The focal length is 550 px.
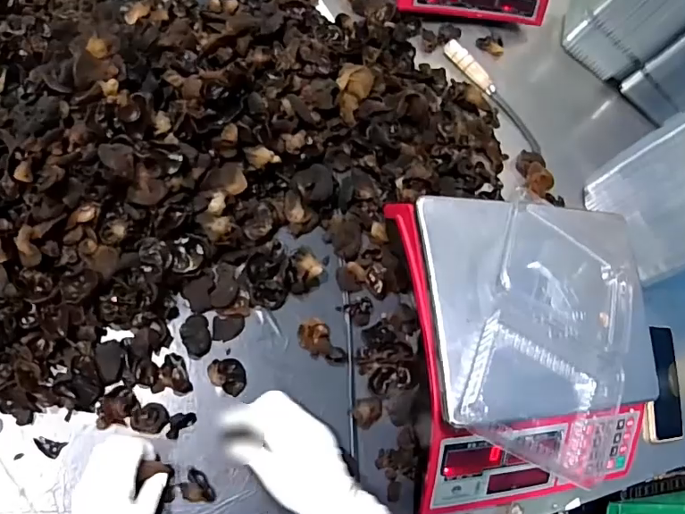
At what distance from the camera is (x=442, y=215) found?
0.537 meters

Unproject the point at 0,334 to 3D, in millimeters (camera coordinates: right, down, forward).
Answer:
(-315, 65, 437)

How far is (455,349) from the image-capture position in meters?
0.489

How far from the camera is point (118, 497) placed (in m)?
0.389

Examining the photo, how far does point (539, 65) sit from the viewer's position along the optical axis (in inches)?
38.28

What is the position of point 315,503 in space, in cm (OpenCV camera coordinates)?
(-1.7, 19.7, 41.4)

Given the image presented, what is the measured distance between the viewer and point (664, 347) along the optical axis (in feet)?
2.400

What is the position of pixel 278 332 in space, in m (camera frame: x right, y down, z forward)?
(-0.064, 0.076, 0.550)

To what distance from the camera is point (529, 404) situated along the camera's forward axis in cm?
49.0

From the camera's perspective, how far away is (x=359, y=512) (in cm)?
41.0

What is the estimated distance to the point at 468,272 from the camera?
20.60 inches

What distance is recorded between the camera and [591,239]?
23.63 inches
